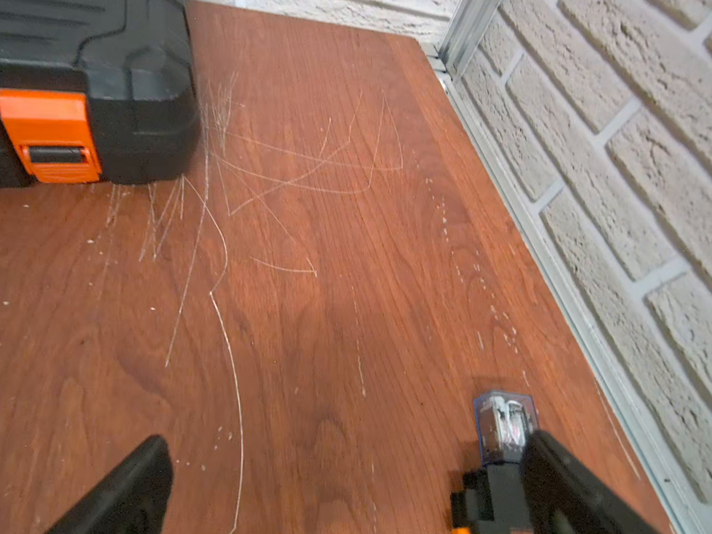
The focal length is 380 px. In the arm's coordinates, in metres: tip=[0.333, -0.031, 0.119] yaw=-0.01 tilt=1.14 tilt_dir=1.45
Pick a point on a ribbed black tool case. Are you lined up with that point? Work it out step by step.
Ribbed black tool case: at (9, 57)
Going straight down, the gripper lands at: (294, 504)
Gap right in the image ≈ -0.154 m
Gap up in the image ≈ 0.146 m
Image right, in the arm's axes = (cos(yaw), sin(yaw)) = (cos(-0.01), sin(-0.01)) = (1.000, -0.010)
Image up, in the arm's axes = (-sin(yaw), cos(yaw)) = (0.010, 1.000)
Move = gap right · image right + gap up · image up = -0.154 · (1.000, -0.010) + 0.146 · (0.010, 1.000) = (-0.153, 0.148) m
New position = tip + move = (0.333, -0.031) + (-0.153, 0.148) = (0.180, 0.117) m
Distance to move = √((-0.153)² + 0.148²) = 0.213 m
Lined up (within 0.02 m)? 0.213 ≥ 0.02, so no
